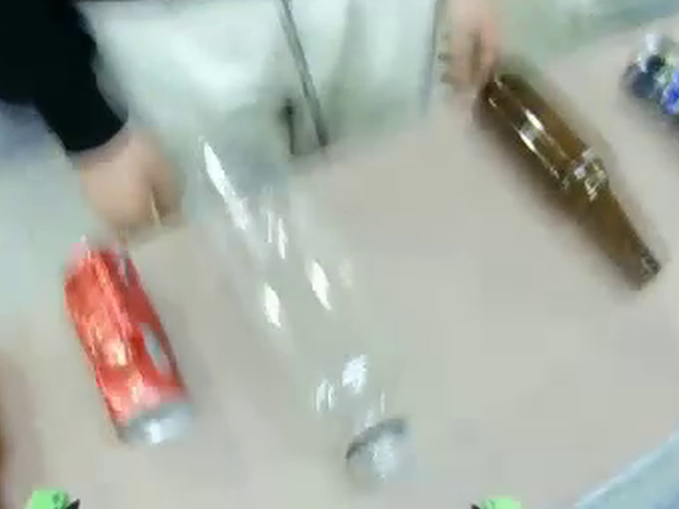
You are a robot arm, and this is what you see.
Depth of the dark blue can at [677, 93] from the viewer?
56.6 centimetres
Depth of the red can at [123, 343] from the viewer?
43.6 centimetres
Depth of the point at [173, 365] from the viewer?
44.6 centimetres
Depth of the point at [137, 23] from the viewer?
58.2 centimetres
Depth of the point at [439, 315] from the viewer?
49.9 centimetres
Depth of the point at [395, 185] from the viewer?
55.8 centimetres
